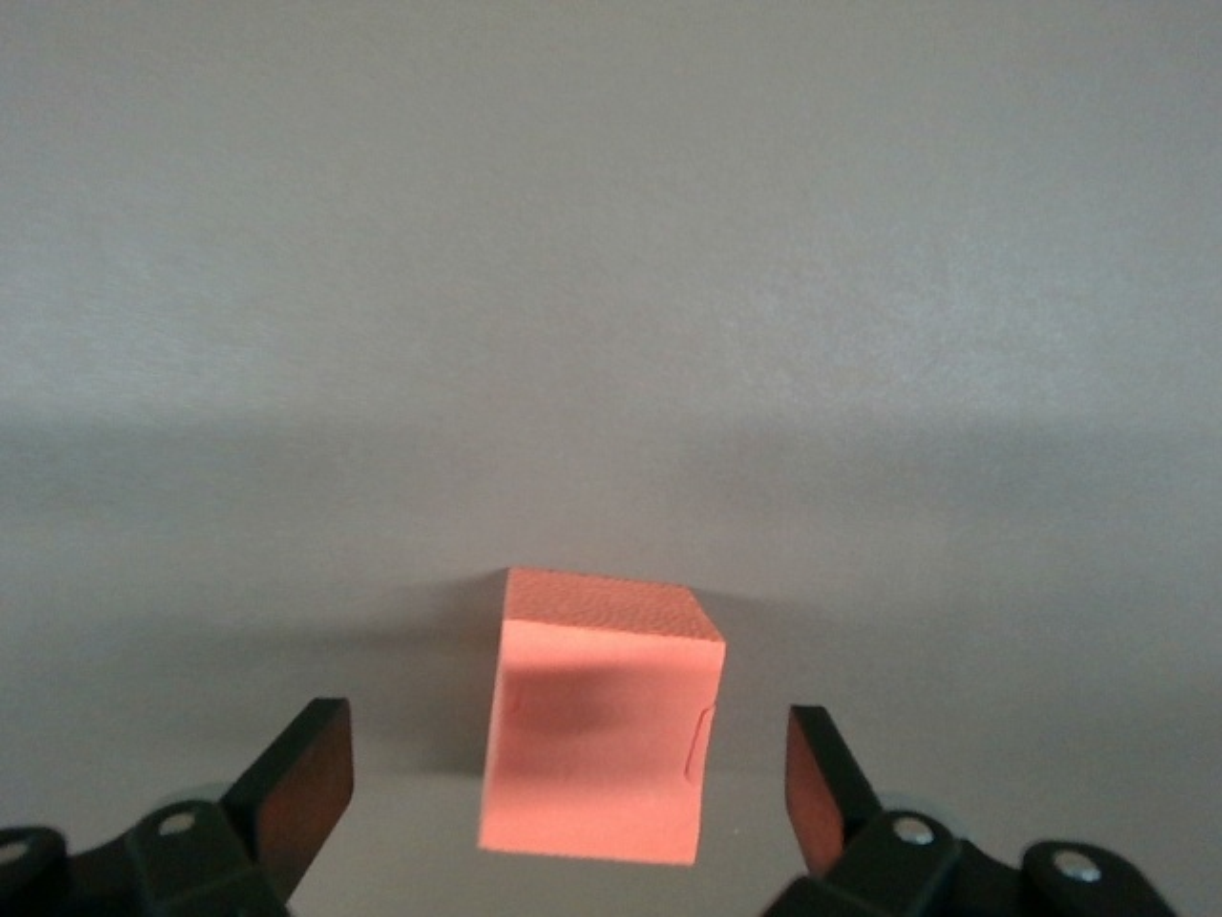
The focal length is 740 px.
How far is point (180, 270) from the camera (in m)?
0.225
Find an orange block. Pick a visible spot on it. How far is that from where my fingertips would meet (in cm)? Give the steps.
Where the fingertips would meet: pixel (570, 746), depth ≈ 16.4 cm
Orange block: pixel (608, 673), depth ≈ 18.7 cm
Forward = object depth - fingertip depth = 18.7 - 16.4 = 2.3 cm
Right of the fingertips ≈ 0.8 cm
Down from the fingertips ≈ -1.0 cm
Straight-line distance = √(forward² + right² + down²) = √(2.3² + 0.8² + (-1.0)²) = 2.6 cm
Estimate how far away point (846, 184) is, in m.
0.240
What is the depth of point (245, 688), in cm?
23.8
